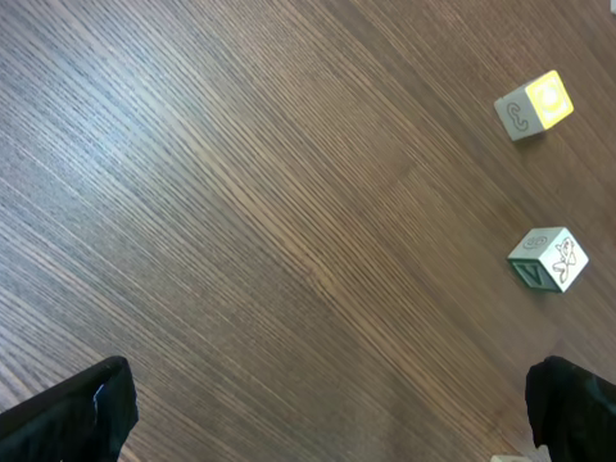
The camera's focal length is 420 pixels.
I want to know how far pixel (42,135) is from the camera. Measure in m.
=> The depth is 0.211 meters.
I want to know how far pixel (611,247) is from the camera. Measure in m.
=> The depth is 0.299 meters.
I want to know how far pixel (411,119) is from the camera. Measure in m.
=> The depth is 0.262 meters.
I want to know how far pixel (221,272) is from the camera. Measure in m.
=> The depth is 0.228 meters.
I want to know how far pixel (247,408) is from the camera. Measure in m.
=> The depth is 0.228 meters.
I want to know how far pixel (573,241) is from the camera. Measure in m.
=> The depth is 0.252 meters.
